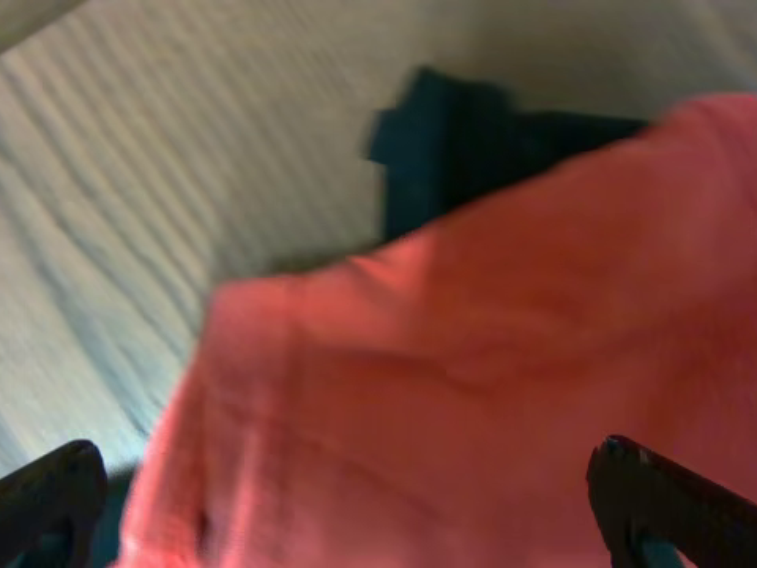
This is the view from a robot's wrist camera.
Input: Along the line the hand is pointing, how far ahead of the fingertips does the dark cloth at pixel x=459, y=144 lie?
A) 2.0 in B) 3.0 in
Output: B
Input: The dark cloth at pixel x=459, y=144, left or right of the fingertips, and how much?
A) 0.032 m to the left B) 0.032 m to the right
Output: B
